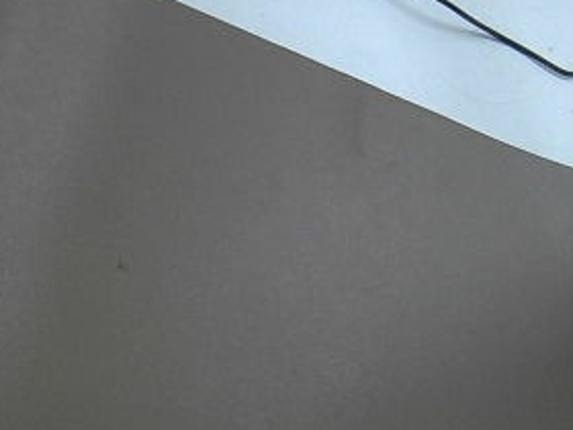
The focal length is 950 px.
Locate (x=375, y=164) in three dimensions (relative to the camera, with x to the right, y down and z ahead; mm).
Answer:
(36, -20, 392)

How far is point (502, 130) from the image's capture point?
23.14 inches

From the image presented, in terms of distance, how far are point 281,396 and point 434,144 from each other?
140mm

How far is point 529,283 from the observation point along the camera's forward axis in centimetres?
40.0

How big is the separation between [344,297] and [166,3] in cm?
13.5

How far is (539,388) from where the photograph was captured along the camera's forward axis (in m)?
0.38

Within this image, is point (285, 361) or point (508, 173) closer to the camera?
point (285, 361)

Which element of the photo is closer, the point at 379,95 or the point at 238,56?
the point at 238,56

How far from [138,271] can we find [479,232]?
0.15 meters

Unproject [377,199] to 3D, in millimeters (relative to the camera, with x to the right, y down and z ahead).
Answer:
(36, -6, 384)

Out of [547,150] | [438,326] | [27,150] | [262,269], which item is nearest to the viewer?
[27,150]

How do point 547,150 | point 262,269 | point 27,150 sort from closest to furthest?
1. point 27,150
2. point 262,269
3. point 547,150

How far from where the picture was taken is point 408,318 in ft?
1.20

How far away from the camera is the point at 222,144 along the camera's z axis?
1.191ft

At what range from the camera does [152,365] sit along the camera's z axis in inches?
12.33

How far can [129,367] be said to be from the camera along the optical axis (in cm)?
30.9

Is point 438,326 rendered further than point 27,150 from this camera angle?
Yes

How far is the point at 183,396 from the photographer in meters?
0.31

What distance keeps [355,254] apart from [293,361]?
0.05 meters

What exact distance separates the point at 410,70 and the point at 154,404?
32.6cm

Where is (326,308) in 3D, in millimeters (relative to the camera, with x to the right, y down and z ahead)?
(15, 35, 352)

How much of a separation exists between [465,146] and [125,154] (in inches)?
6.08

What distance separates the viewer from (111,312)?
31.5 cm
